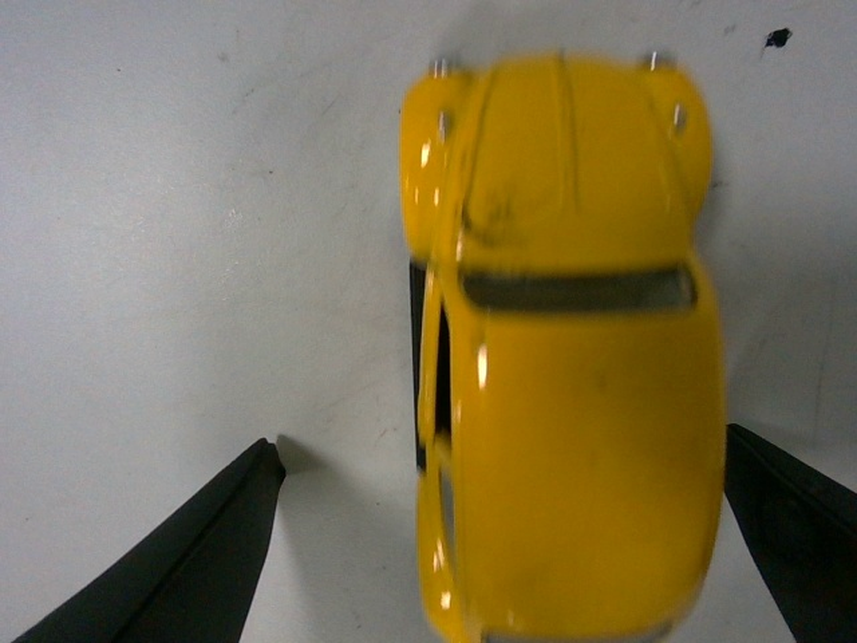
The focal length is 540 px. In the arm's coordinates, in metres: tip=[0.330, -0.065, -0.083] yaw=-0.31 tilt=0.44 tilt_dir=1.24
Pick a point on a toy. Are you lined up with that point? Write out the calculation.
Toy: pixel (569, 348)
Going straight down, the gripper lands at: (470, 447)
Offset right in the picture ≈ 0.008 m
Offset up in the picture ≈ 0.024 m
Picture right, in the arm's axes = (cos(yaw), sin(yaw)) = (cos(-0.31), sin(-0.31)) = (0.952, -0.305)
Picture up, in the arm's axes = (-sin(yaw), cos(yaw)) = (0.305, 0.952)
Move = offset right · picture right + offset up · picture up = 0.008 · (0.952, -0.305) + 0.024 · (0.305, 0.952) = (0.015, 0.020) m
New position = tip + move = (0.330, -0.065) + (0.015, 0.020) = (0.345, -0.045) m
Length of the move = √(0.015² + 0.020²) = 0.025 m
Lined up (within 0.02 m)? 0.025 ≥ 0.02, so no
